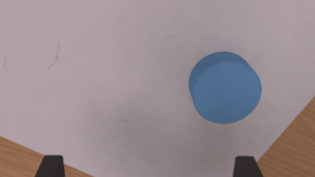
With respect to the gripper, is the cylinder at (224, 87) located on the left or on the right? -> My answer: right.
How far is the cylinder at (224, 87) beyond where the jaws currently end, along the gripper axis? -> 102mm.
